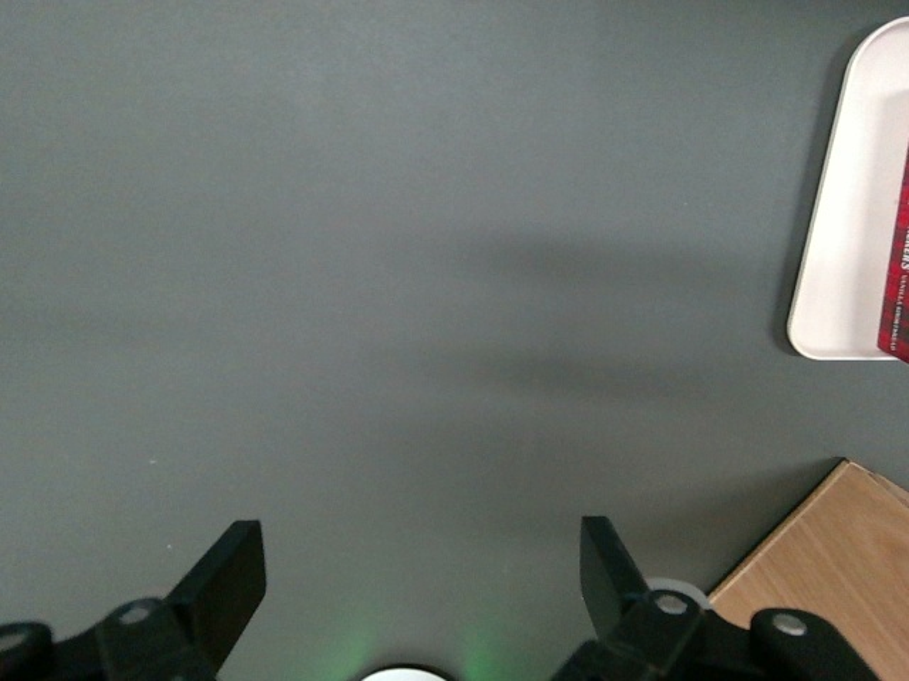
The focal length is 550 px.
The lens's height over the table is 0.466m.
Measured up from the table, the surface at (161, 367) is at 0.000m.
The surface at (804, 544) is 0.041m above the table.
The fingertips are 0.336m off the table.
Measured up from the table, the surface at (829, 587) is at 0.087m.
